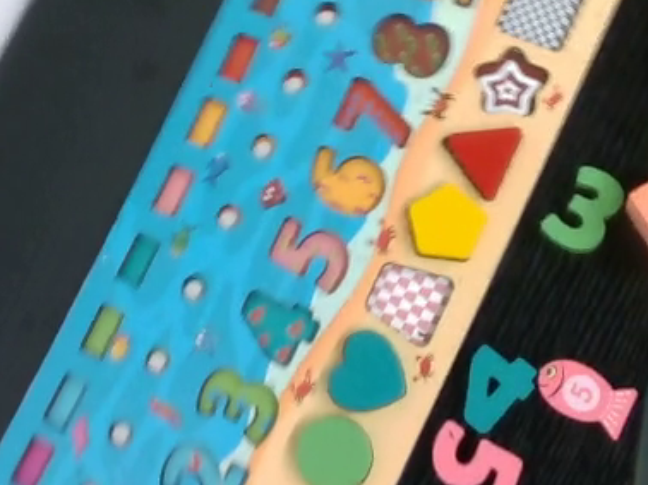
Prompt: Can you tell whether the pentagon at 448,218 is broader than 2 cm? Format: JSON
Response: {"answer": true}

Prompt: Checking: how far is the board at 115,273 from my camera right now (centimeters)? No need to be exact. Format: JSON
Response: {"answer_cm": 51}

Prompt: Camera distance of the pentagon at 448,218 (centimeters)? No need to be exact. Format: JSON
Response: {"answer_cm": 48}

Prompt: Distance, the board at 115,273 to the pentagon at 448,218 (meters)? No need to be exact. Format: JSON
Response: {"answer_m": 0.17}

